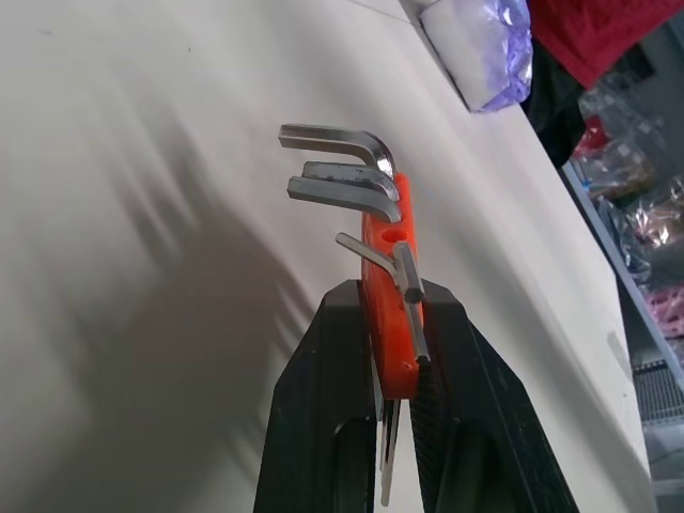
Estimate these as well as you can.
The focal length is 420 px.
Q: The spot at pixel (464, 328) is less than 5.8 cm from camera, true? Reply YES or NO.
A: NO
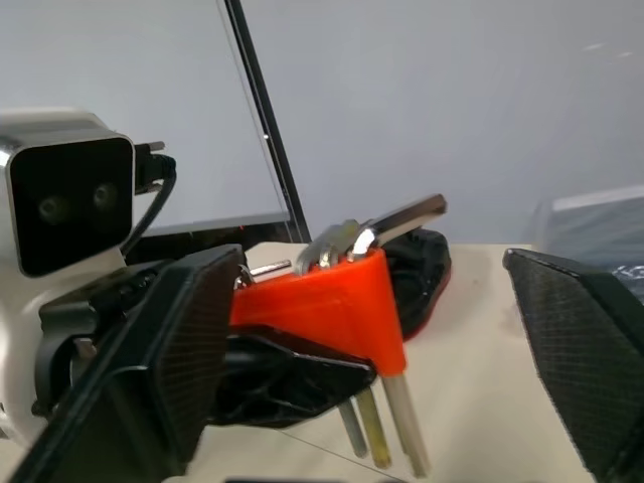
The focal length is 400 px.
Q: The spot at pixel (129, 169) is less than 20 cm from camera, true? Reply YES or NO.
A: YES
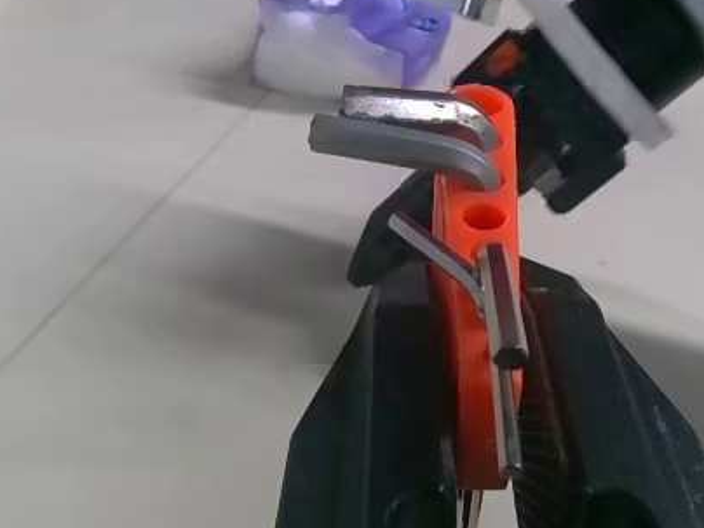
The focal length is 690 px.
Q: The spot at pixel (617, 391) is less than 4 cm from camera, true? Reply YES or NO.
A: NO
